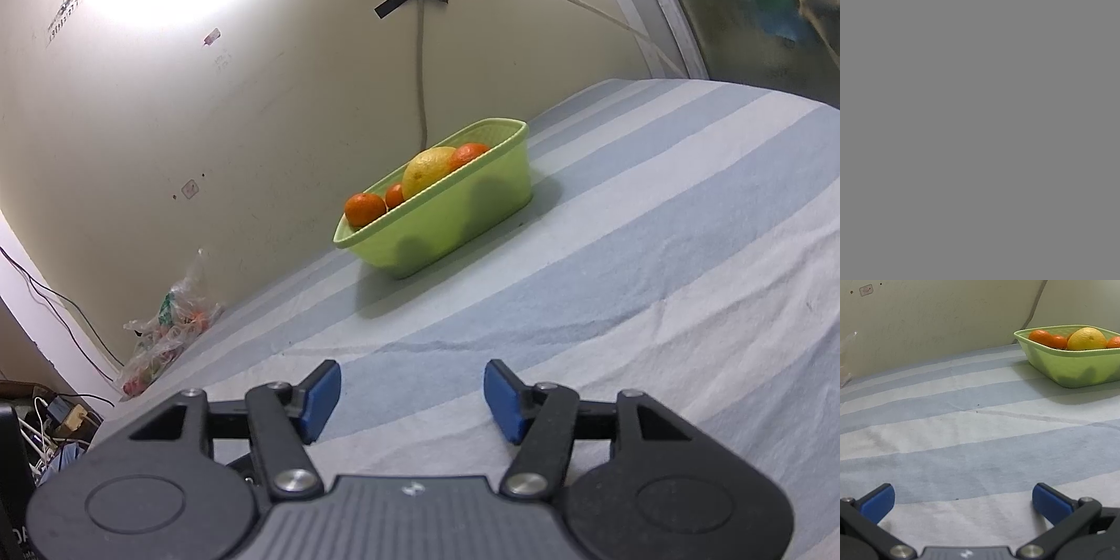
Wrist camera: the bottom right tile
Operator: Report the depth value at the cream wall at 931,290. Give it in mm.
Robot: 439 mm
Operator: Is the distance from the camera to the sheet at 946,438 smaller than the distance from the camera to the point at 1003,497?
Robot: No
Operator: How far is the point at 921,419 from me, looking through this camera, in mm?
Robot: 260 mm
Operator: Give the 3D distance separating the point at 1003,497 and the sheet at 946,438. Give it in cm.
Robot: 9.3 cm
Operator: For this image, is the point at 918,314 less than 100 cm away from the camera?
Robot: Yes
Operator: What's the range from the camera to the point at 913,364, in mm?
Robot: 504 mm
